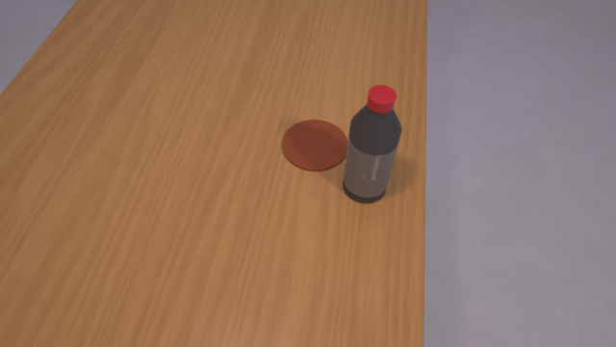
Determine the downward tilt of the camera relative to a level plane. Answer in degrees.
52
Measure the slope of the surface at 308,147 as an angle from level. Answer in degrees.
0
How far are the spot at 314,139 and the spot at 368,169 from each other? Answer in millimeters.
140
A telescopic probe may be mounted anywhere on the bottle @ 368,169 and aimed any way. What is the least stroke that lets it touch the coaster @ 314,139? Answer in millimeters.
19
